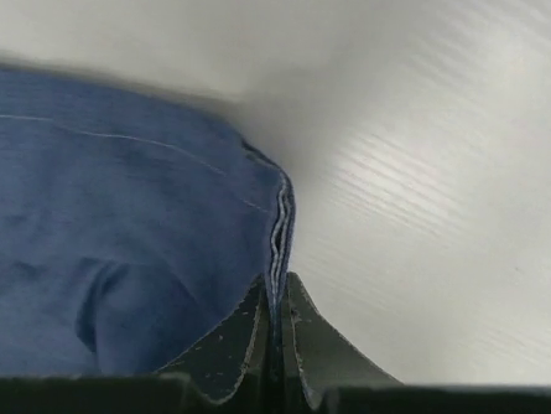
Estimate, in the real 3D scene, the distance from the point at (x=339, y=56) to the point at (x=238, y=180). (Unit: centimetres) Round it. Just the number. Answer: 6
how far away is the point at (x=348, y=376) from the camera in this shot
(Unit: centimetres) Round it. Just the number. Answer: 7
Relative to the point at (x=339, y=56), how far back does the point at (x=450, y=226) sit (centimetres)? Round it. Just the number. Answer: 3
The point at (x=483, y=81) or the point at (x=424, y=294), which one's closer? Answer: point at (x=483, y=81)
